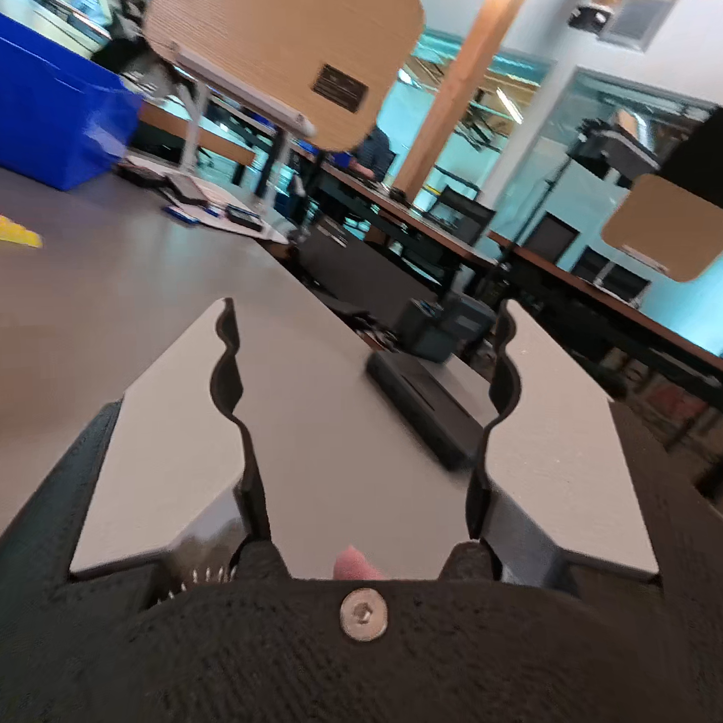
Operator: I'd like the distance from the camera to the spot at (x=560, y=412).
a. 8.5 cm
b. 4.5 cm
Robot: a
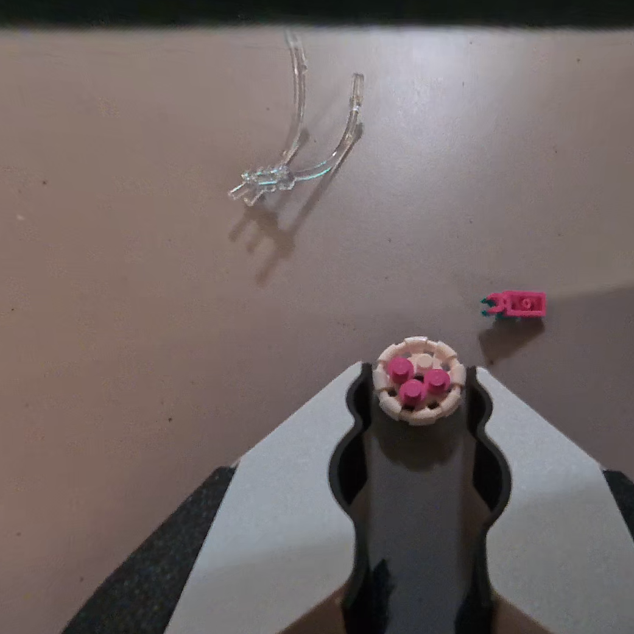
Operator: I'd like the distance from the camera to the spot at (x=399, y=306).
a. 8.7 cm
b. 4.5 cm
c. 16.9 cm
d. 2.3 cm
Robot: c
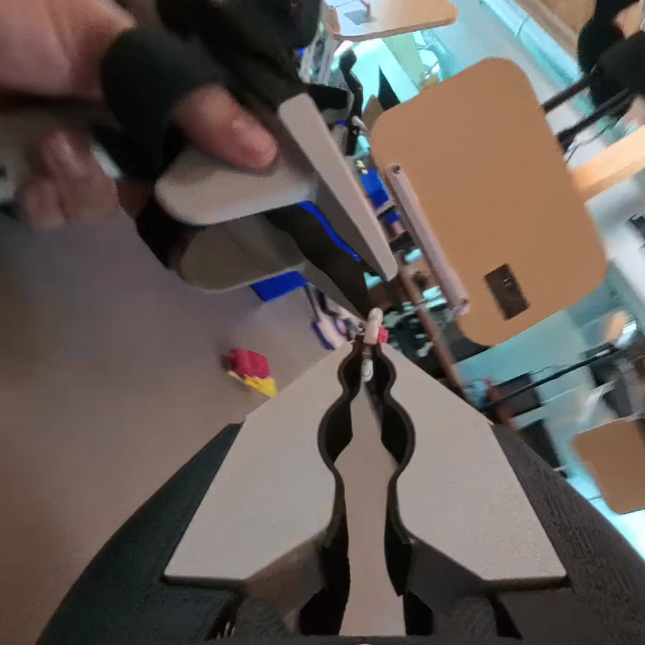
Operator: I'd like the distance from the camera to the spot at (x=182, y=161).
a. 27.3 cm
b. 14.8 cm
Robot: b
